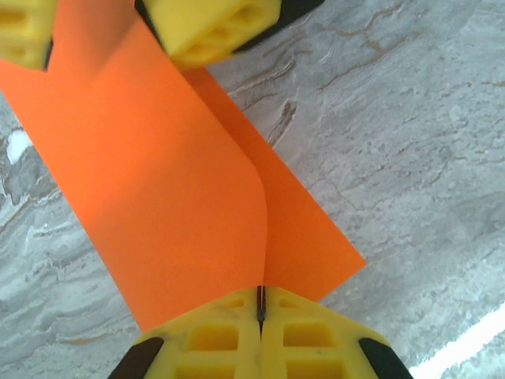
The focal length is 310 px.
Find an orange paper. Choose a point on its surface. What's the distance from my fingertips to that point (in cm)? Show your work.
Where the fingertips would meet: pixel (260, 306), depth ≈ 9.3 cm
Orange paper: pixel (193, 213), depth ≈ 12.7 cm
Forward = object depth - fingertip depth = 12.7 - 9.3 = 3.4 cm
Right of the fingertips ≈ -2.7 cm
Down from the fingertips ≈ -2.5 cm
Total distance = sqrt(forward^2 + right^2 + down^2) = sqrt(3.4^2 + (-2.7)^2 + (-2.5)^2) = 5.0 cm
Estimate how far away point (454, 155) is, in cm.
12.1
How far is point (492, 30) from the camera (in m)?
0.125
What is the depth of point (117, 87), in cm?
13.4
